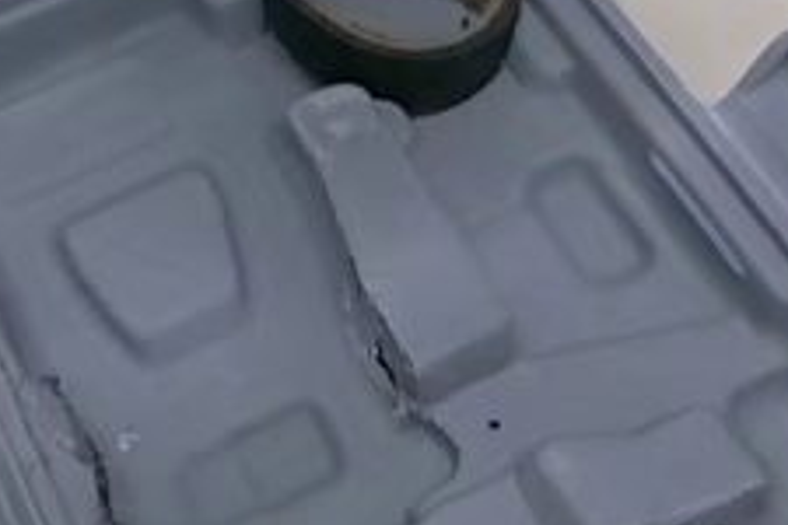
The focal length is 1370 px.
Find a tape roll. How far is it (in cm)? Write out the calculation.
Position in the image: (415, 75)
Endpoints: (267, 10), (516, 10)
Size in the image = 516 - 267 = 249 px
Actual size ~ 4.3 cm
Distance = focal length * actual size / size in the image = 1370 * 4.3 / 249 = 23.7 cm
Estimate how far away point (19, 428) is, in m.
0.201
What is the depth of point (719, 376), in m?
0.210
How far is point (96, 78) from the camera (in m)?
0.248
